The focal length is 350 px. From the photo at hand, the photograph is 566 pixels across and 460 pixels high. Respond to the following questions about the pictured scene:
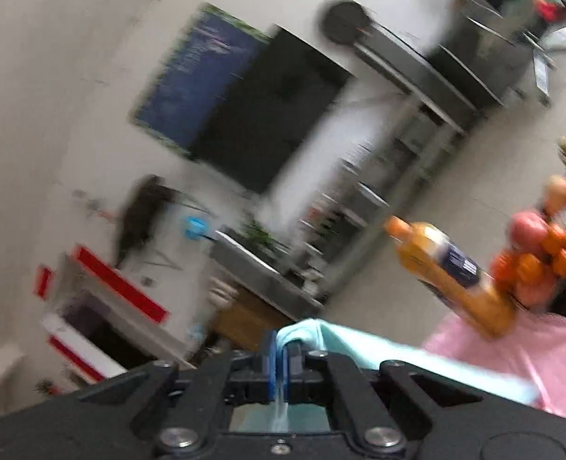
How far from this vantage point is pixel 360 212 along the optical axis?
230.9cm

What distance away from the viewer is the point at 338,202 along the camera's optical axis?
2364 mm

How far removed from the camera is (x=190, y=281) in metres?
2.804

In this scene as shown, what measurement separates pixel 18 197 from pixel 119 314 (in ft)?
5.431

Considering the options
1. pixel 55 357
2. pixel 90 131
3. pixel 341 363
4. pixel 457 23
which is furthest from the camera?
pixel 55 357

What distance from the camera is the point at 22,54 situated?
152.3 centimetres

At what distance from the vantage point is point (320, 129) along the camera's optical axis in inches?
92.61

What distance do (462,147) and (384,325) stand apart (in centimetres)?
134.5

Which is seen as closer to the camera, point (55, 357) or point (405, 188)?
point (405, 188)

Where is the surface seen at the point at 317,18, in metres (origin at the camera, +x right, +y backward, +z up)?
(0.235, -2.070, 1.453)

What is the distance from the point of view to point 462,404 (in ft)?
0.203

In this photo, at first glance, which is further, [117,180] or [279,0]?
[117,180]

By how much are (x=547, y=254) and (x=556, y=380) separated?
19.3 centimetres

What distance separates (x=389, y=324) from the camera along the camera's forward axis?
5.475ft

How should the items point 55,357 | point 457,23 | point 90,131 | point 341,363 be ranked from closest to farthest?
point 341,363 → point 457,23 → point 90,131 → point 55,357

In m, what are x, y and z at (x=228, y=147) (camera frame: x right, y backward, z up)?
(-0.380, -2.408, 0.588)

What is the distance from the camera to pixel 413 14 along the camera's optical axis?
6.482 feet

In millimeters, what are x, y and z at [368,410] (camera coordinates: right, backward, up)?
(18, -64, -37)

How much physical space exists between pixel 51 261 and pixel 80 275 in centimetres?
37.1

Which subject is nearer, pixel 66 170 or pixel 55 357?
pixel 66 170

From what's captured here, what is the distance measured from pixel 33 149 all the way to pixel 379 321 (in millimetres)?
2775

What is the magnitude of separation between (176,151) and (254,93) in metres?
0.720

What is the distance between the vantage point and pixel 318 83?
221.2 cm
